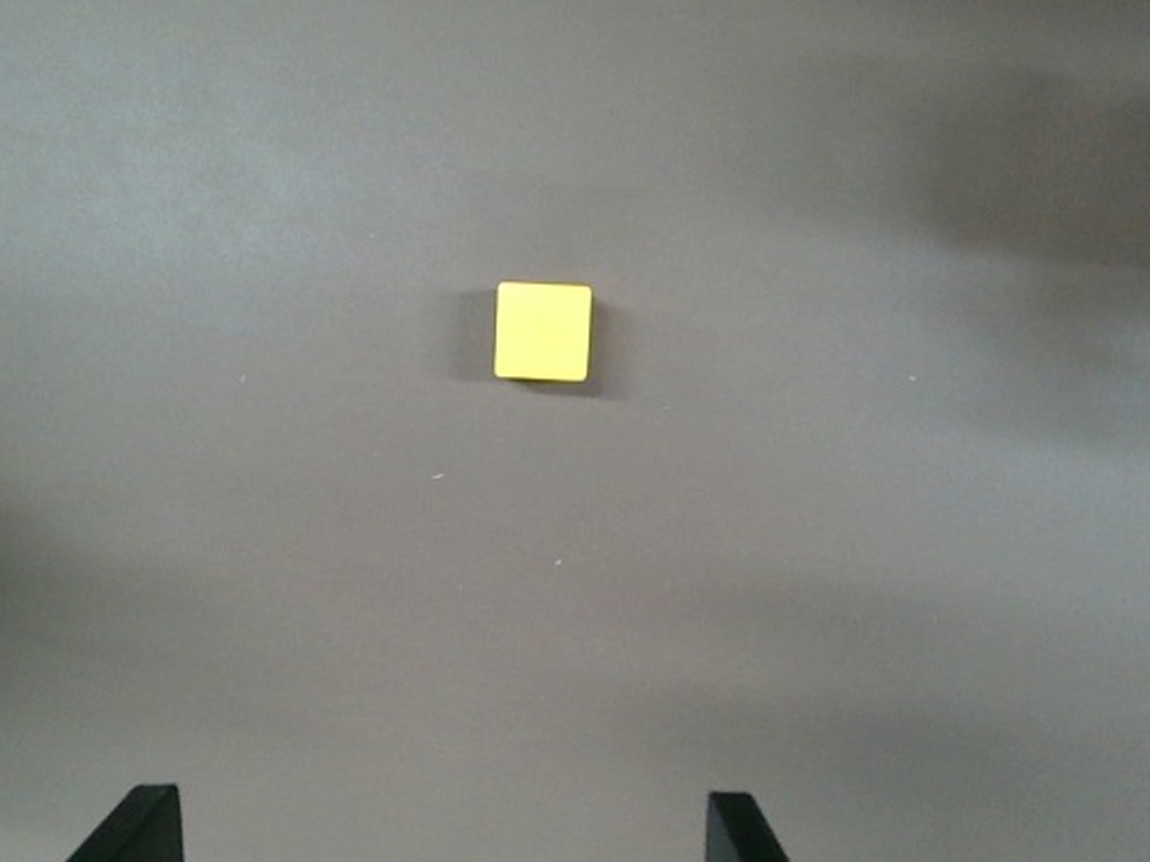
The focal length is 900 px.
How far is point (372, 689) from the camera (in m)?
0.559
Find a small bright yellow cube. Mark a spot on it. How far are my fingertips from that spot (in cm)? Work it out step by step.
Where the fingertips would meet: pixel (452, 814), depth ≈ 16.4 cm
Small bright yellow cube: pixel (543, 322), depth ≈ 47.5 cm
Ahead = object depth − fingertip depth = 47.5 − 16.4 = 31.1 cm
Right of the fingertips ≈ 2.8 cm
Down from the fingertips ≈ -14.8 cm
Total distance = √(ahead² + right² + down²) = √(31.1² + 2.8² + (-14.8)²) = 34.6 cm
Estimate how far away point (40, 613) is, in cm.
56.0
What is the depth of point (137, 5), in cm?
49.7
